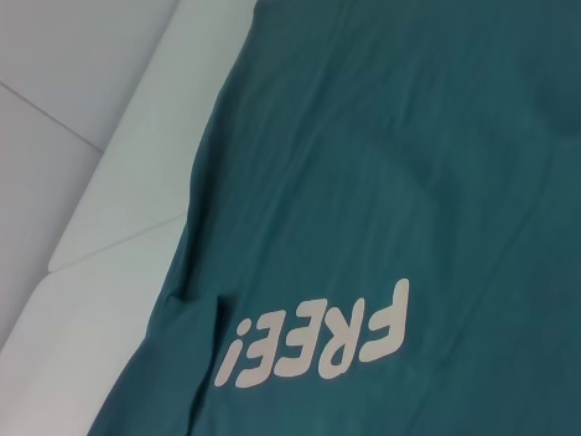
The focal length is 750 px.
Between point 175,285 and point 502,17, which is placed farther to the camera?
point 175,285

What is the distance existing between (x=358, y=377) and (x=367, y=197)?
0.14 metres

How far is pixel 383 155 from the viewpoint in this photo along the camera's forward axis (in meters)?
0.52

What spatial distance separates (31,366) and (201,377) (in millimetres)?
376

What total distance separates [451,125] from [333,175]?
4.43 inches

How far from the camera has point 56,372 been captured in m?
0.78

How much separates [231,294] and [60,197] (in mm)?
569

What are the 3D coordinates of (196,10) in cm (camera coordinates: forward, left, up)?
(116.1, 14.5, 32.1)

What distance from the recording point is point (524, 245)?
0.37m

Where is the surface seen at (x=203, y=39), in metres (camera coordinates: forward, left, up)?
(1.043, 0.120, 0.249)

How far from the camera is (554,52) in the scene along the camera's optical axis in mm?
433

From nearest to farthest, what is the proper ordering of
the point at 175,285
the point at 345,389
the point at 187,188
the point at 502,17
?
1. the point at 345,389
2. the point at 502,17
3. the point at 175,285
4. the point at 187,188

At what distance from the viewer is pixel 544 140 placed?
1.309ft

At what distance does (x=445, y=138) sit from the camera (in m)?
0.47

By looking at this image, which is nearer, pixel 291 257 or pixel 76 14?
pixel 291 257

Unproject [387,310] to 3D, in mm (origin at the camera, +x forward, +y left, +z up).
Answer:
(428, -55, -53)

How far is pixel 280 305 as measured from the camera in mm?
520

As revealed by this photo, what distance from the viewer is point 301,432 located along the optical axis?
0.43 m

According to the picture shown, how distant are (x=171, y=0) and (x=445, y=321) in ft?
3.33

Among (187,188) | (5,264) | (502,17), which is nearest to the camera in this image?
(502,17)

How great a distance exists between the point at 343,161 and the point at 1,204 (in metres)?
0.62

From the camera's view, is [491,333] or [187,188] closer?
[491,333]

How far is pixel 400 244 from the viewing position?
0.45 metres
